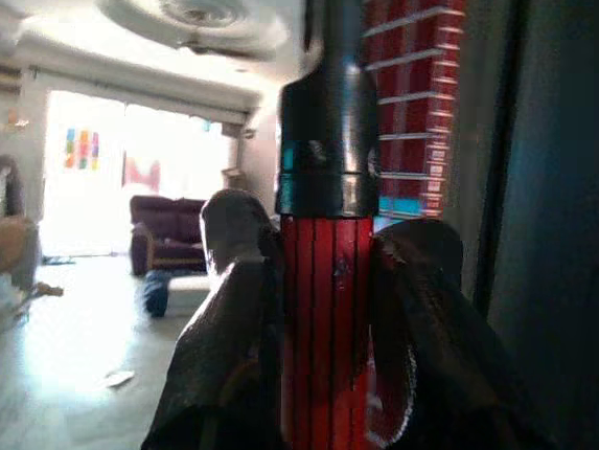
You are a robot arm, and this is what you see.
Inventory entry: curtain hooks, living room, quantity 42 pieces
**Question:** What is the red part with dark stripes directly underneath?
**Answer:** It is directly under a shiny black section of the same object.

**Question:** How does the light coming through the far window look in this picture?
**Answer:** Very bright and overexposed

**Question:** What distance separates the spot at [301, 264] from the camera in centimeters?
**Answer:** 9.0

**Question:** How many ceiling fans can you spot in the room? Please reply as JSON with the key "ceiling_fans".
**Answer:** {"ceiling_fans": 1}

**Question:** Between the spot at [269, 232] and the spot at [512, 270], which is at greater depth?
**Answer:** spot at [512, 270]

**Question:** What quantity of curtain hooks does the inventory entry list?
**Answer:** The entry lists 42 pieces.

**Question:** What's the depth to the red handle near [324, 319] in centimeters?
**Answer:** 9.0

